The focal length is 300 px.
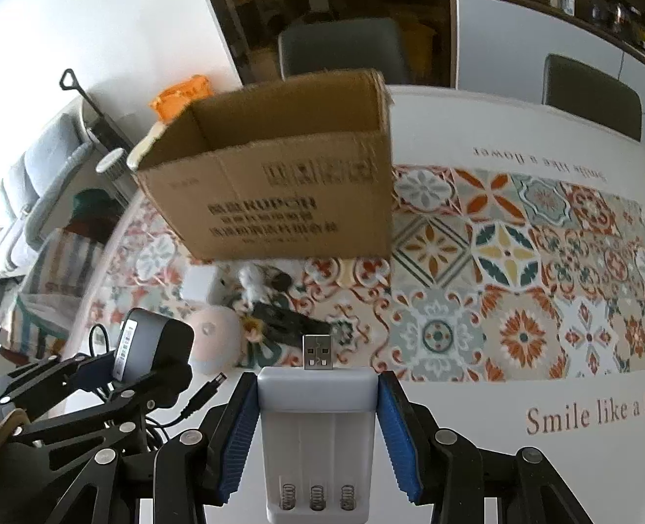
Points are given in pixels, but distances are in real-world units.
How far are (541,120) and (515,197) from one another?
30.7 cm

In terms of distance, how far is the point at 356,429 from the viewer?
0.340ft

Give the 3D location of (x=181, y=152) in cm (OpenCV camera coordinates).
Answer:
(-16.3, -13.3, 31.2)

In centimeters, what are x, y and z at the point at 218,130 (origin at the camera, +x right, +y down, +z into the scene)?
(-13.2, -17.5, 35.0)

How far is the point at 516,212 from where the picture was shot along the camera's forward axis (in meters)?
0.33

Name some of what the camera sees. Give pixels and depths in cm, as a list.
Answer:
- patterned tablecloth (509, 270): 28.2 cm
- white USB battery charger (317, 436): 10.4 cm
- adapter (152, 348): 14.2 cm

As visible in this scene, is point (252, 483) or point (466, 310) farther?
point (466, 310)

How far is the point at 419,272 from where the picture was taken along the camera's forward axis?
11.77 inches

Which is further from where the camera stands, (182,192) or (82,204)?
(82,204)

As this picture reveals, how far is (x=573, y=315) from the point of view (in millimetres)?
237

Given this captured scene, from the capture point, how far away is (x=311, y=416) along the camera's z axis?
0.10 metres

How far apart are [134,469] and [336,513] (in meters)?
0.09

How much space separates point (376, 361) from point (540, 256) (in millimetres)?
229

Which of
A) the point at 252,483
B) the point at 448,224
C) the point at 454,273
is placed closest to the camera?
the point at 252,483

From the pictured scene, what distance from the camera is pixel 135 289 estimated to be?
1.177ft

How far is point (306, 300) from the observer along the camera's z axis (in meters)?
0.30

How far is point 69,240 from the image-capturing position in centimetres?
42.3

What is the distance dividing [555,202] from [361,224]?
301 mm
